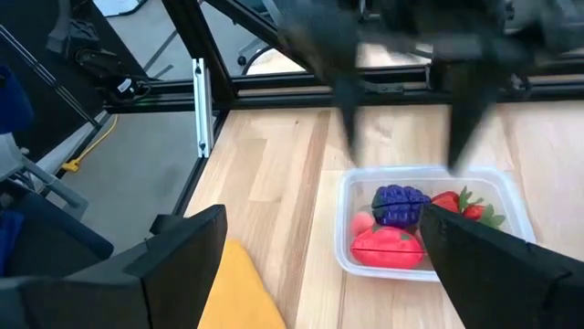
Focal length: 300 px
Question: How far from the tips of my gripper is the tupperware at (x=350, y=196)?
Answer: 23.3 centimeters

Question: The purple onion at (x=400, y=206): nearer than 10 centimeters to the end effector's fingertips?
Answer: Nope

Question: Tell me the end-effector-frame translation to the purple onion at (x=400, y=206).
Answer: Right 10.0 centimeters / down 9.0 centimeters / forward 17.6 centimeters

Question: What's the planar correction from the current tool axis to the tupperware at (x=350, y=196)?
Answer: Right 5.5 centimeters / down 9.4 centimeters

